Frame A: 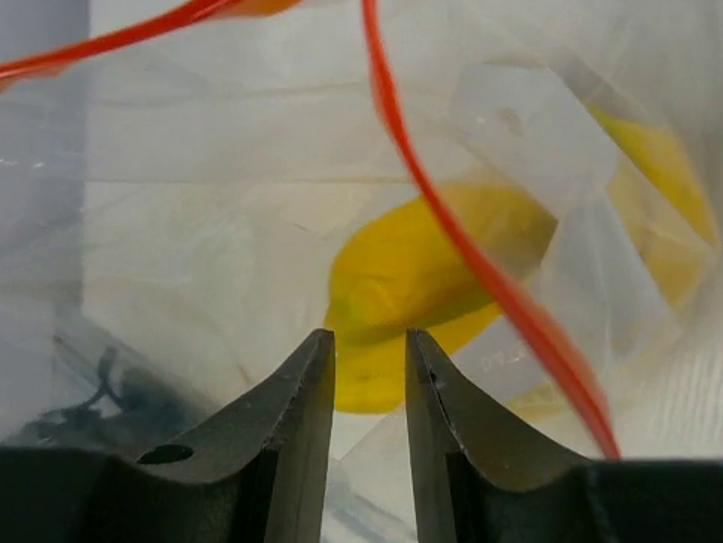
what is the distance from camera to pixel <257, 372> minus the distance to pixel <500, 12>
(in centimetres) 14.9 centimetres
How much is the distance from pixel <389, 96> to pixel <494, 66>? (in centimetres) 6.8 centimetres
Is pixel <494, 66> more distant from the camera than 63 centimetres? No
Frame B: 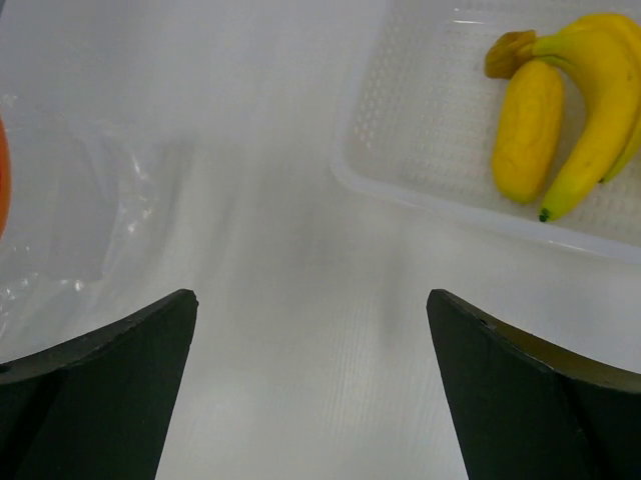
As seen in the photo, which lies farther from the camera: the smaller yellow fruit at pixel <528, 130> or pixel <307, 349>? Pixel <307, 349>
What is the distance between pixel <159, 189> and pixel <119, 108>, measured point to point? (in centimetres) 14.0 centimetres
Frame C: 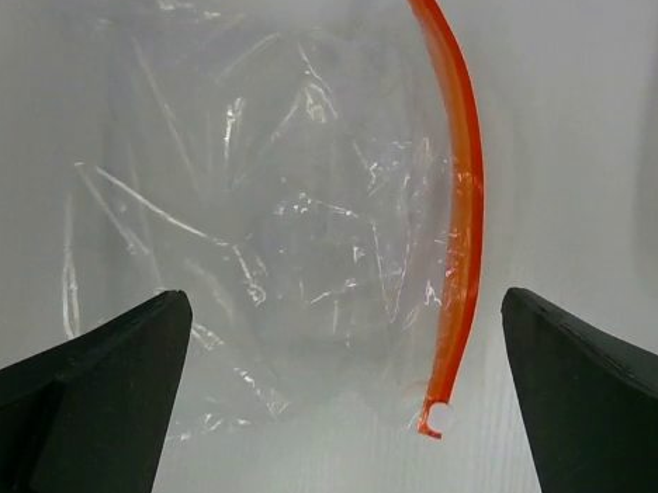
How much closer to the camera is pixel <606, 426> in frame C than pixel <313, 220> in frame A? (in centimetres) 29.2 centimetres
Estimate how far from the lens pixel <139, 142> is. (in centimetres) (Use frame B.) 49.4 centimetres
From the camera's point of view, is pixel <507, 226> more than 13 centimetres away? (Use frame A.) Yes
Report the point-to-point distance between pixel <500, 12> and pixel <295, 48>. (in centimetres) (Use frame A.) 15.3 centimetres
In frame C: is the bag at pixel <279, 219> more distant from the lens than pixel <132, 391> Yes
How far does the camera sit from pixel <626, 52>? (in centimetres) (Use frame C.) 35.8 centimetres
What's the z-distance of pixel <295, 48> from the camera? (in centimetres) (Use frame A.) 38.6 centimetres
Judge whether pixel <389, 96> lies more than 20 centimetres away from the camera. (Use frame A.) Yes
